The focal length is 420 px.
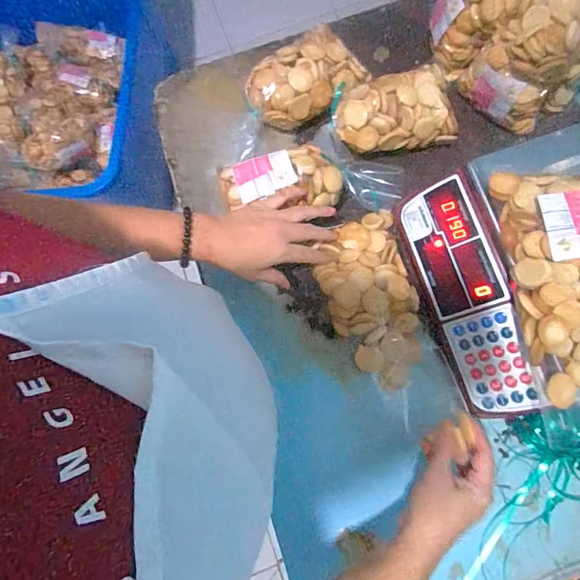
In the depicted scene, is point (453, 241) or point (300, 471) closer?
point (453, 241)

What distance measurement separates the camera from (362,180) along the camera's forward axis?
1.783ft

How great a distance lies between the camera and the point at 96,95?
1.163 metres

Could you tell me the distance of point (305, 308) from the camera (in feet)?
1.882

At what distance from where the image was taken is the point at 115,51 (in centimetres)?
125.8

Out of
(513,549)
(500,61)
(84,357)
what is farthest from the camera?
(513,549)

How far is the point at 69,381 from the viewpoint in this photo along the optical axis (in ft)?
0.771

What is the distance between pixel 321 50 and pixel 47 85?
949 mm

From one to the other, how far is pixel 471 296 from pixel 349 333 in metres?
0.159

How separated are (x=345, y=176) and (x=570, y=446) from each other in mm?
431

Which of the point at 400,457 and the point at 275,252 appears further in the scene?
the point at 400,457

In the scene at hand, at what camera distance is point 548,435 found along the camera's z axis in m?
0.506

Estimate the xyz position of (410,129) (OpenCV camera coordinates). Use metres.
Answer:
(0.159, -0.211, 0.528)

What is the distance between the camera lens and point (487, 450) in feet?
1.438

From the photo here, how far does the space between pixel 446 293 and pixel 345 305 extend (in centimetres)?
12.7

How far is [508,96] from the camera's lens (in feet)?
1.618

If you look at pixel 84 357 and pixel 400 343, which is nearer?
pixel 84 357

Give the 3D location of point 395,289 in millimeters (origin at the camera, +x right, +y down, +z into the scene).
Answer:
(132, -1, 515)

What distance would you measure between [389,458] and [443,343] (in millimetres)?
159

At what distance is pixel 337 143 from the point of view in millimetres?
544

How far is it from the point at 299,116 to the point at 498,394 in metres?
0.433

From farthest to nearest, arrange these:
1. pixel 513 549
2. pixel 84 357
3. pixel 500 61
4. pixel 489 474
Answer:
pixel 513 549 > pixel 500 61 > pixel 489 474 > pixel 84 357

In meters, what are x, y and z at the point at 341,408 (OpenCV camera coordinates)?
(0.069, 0.154, 0.564)
